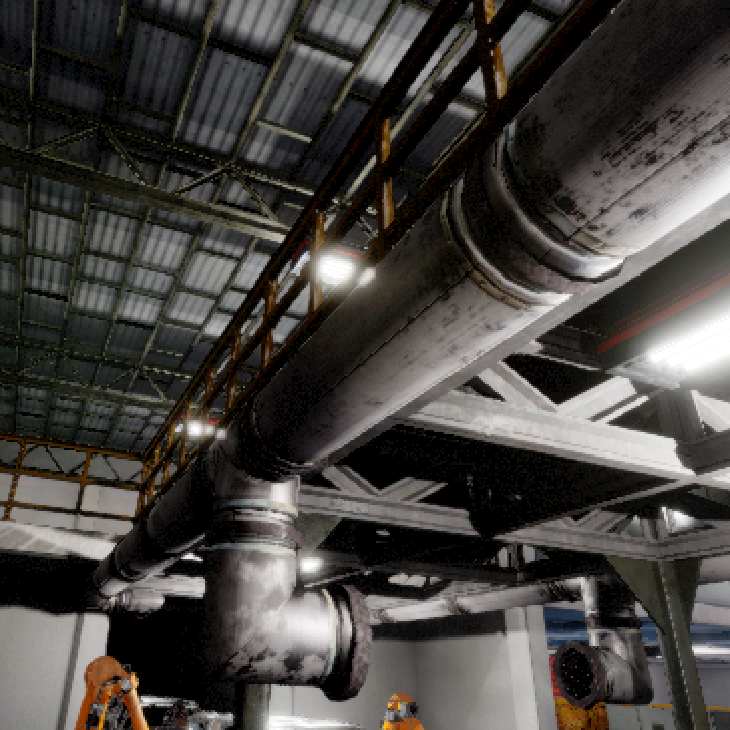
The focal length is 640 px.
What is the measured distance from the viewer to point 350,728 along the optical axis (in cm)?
775

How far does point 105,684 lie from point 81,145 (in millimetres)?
7281

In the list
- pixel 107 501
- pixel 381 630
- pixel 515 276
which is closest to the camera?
pixel 515 276

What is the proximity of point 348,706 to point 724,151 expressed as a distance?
1490cm

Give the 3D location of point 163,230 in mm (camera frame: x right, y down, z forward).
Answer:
(-3574, -2382, 10869)

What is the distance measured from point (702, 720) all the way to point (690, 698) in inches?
7.0

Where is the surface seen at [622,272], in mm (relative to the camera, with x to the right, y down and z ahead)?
(778, -292, 2100)

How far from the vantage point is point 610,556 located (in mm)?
6210

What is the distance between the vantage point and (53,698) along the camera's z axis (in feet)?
37.6

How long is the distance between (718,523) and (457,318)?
5073 mm

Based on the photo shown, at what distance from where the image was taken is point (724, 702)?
28.6 m

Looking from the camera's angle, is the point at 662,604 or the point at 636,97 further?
the point at 662,604

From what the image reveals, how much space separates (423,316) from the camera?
211 cm

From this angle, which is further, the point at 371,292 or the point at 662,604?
the point at 662,604

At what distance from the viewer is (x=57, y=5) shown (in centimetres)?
704

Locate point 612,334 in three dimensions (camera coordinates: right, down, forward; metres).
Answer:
(1.38, -0.18, 3.87)

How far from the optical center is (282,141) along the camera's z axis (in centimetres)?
914

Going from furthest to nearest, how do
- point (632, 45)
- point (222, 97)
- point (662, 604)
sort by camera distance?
point (222, 97)
point (662, 604)
point (632, 45)

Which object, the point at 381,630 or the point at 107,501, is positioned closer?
the point at 381,630

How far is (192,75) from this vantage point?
26.1 ft

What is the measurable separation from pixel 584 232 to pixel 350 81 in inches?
290

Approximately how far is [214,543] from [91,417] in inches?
672

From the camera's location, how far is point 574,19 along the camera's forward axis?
248 centimetres
